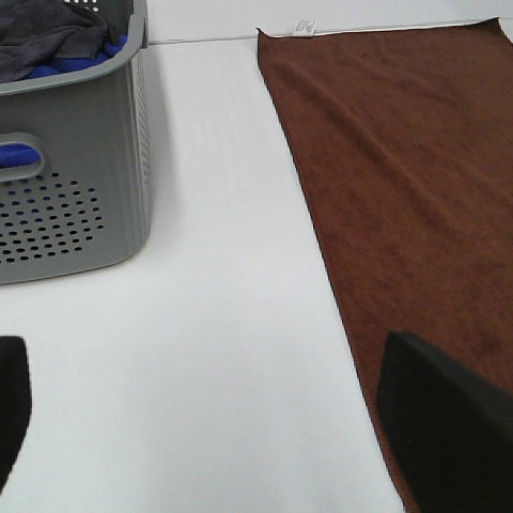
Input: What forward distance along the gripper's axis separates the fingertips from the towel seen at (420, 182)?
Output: About 0.391m
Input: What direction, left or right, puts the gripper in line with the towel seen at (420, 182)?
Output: Right
